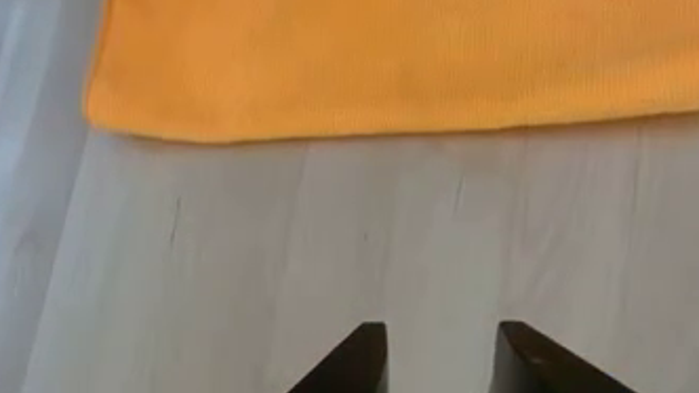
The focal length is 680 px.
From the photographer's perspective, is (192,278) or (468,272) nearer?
(468,272)

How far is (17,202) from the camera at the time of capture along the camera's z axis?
383mm

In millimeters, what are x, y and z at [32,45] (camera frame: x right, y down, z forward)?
(-190, -90, 420)

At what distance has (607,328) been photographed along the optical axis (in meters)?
0.235

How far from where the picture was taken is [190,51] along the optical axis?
0.357m

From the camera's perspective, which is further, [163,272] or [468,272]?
[163,272]

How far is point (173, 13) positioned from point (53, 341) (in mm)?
181

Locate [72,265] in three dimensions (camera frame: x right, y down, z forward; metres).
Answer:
(-0.142, 0.036, 0.351)

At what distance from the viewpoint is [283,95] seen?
321 millimetres

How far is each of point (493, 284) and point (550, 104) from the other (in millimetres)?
73

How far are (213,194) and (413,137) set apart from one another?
0.101 meters

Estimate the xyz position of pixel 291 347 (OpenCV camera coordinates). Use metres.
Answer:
(-0.024, 0.064, 0.284)

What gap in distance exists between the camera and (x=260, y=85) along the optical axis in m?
0.329

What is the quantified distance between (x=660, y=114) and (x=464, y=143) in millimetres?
75

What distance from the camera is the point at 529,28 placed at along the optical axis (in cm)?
27.8

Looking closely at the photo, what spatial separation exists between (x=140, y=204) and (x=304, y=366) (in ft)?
0.416

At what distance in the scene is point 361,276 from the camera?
28.2 centimetres

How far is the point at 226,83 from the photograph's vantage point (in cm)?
33.9

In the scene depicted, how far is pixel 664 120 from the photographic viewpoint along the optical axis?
25.0cm

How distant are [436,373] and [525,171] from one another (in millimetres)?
86
